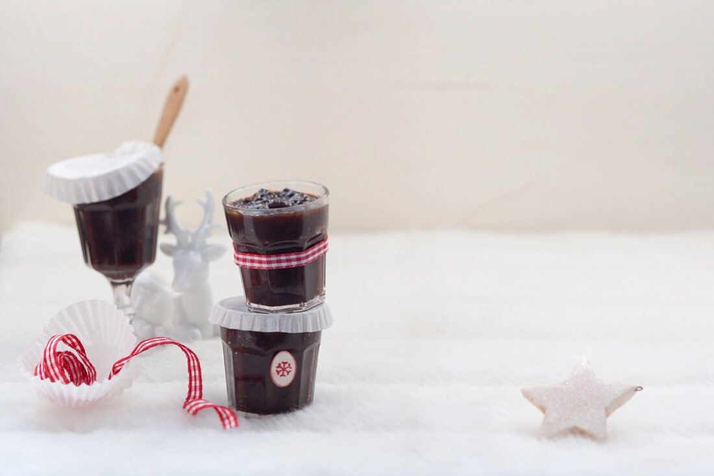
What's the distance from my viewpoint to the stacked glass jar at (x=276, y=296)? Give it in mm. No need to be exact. 745
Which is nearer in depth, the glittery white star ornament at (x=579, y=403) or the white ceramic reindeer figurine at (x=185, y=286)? glittery white star ornament
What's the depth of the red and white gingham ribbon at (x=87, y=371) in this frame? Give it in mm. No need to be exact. 787
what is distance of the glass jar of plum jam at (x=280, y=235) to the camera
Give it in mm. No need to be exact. 735
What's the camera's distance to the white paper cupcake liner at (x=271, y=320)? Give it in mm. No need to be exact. 739
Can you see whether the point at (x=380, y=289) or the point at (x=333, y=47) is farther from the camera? point at (x=333, y=47)
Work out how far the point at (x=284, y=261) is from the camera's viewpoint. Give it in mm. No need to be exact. 738
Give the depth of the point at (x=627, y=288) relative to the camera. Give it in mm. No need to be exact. 1022
